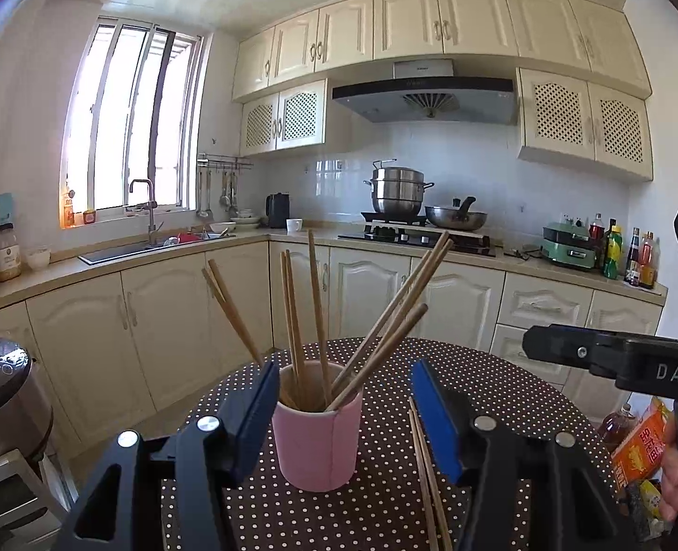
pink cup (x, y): [316, 444]
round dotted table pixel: [507, 402]
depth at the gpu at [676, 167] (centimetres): not found
